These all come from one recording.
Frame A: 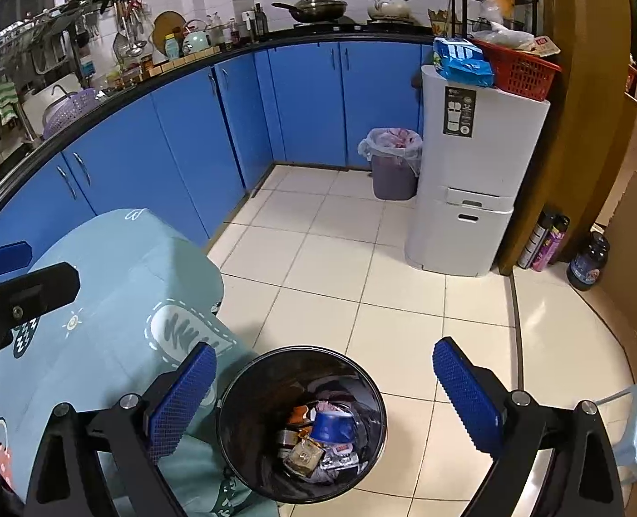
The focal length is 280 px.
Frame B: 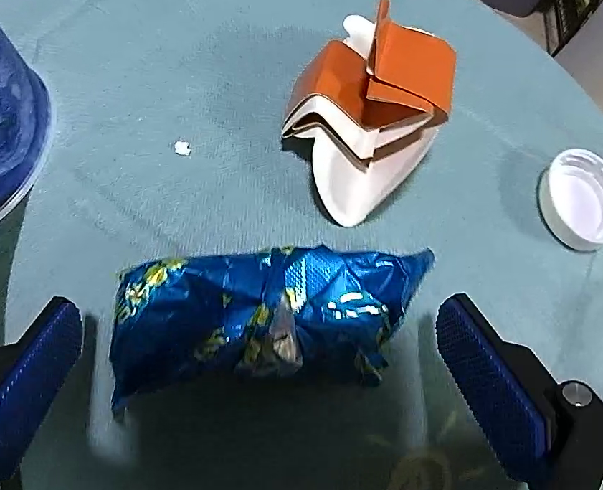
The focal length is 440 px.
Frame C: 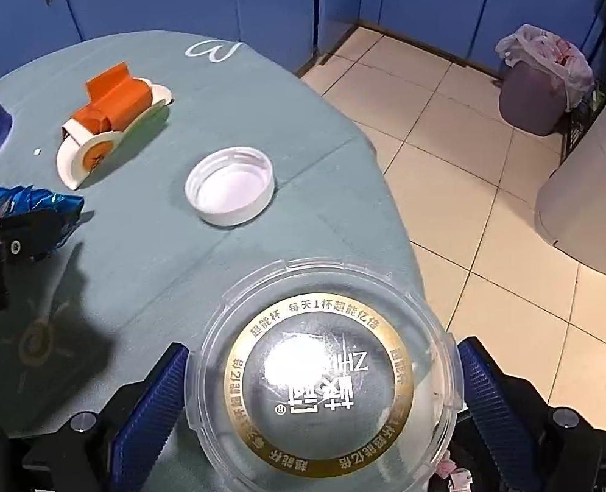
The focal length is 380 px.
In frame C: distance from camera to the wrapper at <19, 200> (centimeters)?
Roughly 15.1 centimeters.
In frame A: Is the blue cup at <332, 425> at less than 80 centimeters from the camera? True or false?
True.
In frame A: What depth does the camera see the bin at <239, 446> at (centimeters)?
Roughly 33.9 centimeters.
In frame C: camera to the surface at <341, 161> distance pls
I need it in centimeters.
Roughly 18.3 centimeters.
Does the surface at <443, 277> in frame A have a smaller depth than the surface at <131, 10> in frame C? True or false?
False.
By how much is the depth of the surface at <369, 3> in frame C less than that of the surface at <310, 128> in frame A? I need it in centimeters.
19.1 centimeters.
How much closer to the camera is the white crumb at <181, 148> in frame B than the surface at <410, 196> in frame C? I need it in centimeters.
77.1 centimeters.
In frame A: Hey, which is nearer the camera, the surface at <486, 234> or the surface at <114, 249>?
The surface at <114, 249>.
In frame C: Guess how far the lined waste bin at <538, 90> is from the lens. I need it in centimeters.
Roughly 90.3 centimeters.
